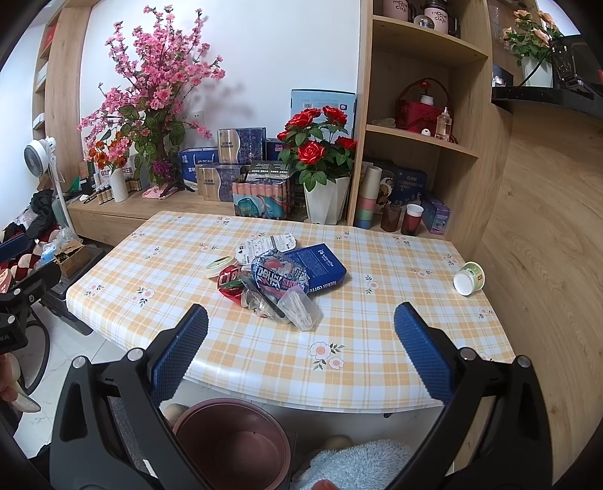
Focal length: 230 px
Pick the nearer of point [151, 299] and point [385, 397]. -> point [385, 397]
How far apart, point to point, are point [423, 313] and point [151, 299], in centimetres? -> 64.5 centimeters
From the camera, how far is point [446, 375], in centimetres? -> 6.0 centimeters
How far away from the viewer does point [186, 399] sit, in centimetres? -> 64.6 centimeters
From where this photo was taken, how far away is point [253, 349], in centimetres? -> 38.8 centimeters
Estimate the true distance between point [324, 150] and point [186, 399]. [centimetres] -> 100.1 centimeters
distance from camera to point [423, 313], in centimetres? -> 46.9 centimeters
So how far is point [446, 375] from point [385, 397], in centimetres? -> 34.4 centimeters
